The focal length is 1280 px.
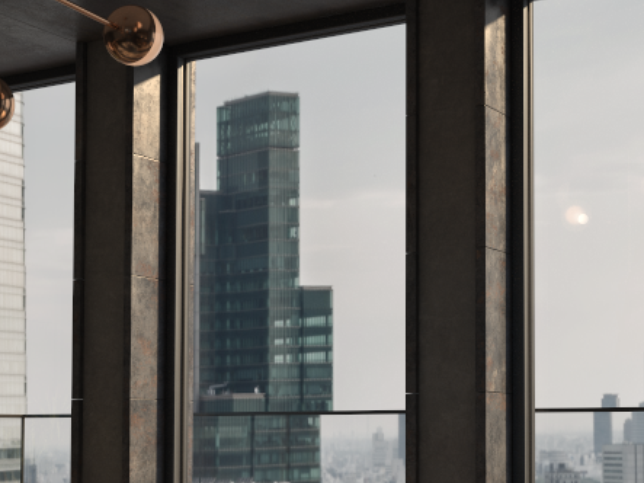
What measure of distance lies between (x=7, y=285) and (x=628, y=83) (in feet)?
11.9

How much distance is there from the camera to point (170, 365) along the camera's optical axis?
6485mm

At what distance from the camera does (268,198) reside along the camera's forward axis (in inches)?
250

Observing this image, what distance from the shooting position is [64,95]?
716cm

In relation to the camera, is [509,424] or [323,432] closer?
[509,424]

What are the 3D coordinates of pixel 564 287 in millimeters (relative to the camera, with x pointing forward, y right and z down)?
(5422, 1034, 193)

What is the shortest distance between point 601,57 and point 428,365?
4.91 ft

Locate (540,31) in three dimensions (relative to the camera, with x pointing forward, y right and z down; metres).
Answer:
(5.65, 0.95, -0.91)

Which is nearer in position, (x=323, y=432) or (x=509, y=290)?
(x=509, y=290)

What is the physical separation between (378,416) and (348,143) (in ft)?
4.25

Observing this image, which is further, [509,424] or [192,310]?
[192,310]

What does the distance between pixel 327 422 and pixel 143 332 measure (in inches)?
41.9

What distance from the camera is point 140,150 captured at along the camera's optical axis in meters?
6.50

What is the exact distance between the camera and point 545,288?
215 inches

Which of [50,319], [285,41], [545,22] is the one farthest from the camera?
[50,319]

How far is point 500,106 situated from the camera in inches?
218

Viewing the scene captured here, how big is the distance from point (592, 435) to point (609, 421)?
0.10 metres

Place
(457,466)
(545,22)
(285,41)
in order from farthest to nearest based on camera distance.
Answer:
(285,41) > (545,22) > (457,466)

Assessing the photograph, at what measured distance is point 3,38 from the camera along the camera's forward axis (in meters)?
6.71

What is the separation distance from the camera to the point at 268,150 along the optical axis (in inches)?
251

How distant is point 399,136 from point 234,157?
934mm

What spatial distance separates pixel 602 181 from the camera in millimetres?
5397

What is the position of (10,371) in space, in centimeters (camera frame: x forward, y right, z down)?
(714, -169, 72)
